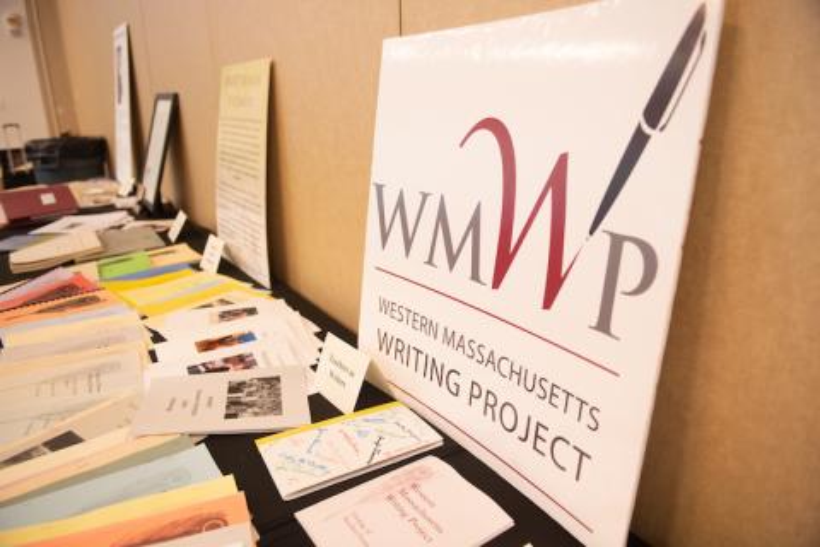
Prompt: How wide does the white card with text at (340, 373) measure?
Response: 7.0 cm

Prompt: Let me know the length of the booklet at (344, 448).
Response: 20.5 cm

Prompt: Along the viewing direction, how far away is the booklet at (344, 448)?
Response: 75.3 cm

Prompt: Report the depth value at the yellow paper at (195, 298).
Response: 119.2 cm

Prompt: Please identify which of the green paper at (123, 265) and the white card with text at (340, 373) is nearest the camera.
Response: the white card with text

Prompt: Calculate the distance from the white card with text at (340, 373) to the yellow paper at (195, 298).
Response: 46.7 cm

